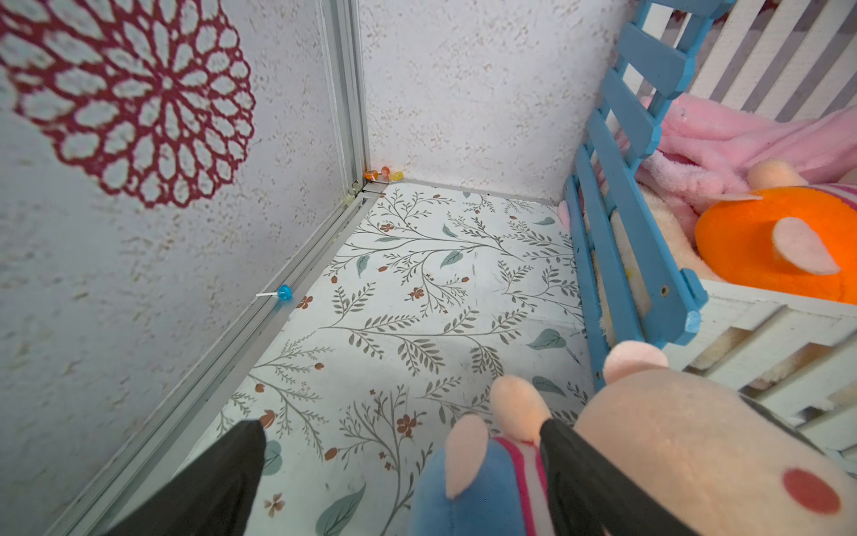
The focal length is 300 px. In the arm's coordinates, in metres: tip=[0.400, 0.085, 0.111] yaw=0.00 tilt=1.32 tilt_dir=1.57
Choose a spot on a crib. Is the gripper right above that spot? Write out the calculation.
Crib: pixel (697, 309)
Going straight down, the gripper lands at: (413, 522)
Error right in the image ≈ 0.141 m
Error up in the image ≈ 0.057 m
Image right, in the arm's axes = (cos(yaw), sin(yaw)) = (cos(0.00), sin(0.00)) = (1.000, 0.000)
Image up, in the arm's axes = (-sin(yaw), cos(yaw)) = (0.000, 1.000)
Move = error right · image right + error up · image up = 0.141 · (1.000, 0.000) + 0.057 · (0.000, 1.000) = (0.141, 0.057) m
New position = tip + move = (0.400, 0.085) + (0.141, 0.057) = (0.541, 0.142) m
Distance to move = √(0.141² + 0.057²) = 0.152 m
Lined up (within 0.02 m)? 0.152 ≥ 0.02, so no
